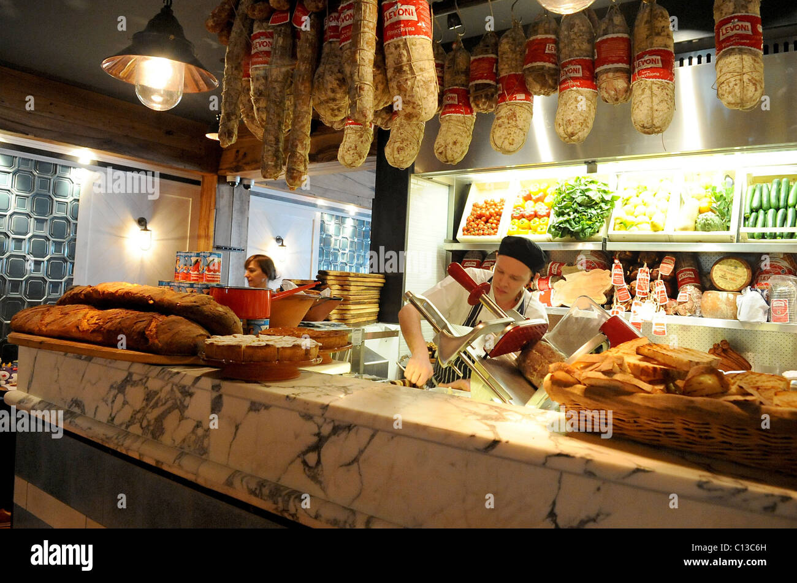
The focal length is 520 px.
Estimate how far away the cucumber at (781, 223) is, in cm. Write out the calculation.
Edges: (782, 208), (779, 239)
Actual size ≈ 18.5 cm
Apparent size = √((782 - 779)² + (239 - 208)²) = 31 px
Distance = focal length × actual size / apparent size = 520 × 18.5 / 31 = 310.3 cm
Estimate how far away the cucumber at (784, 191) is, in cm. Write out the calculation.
Edges: (786, 177), (783, 208)
Actual size ≈ 18.7 cm
Apparent size = √((786 - 783)² + (208 - 177)²) = 31 px
Distance = focal length × actual size / apparent size = 520 × 18.7 / 31 = 313.7 cm
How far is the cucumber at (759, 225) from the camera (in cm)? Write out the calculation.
Edges: (761, 209), (758, 239)
Actual size ≈ 18.5 cm
Apparent size = √((761 - 758)² + (239 - 209)²) = 30 px
Distance = focal length × actual size / apparent size = 520 × 18.5 / 30 = 320.7 cm
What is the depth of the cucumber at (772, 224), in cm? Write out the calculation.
Edges: (771, 208), (771, 239)
Actual size ≈ 18.7 cm
Apparent size = 239 - 208 = 31 px
Distance = focal length × actual size / apparent size = 520 × 18.7 / 31 = 313.7 cm
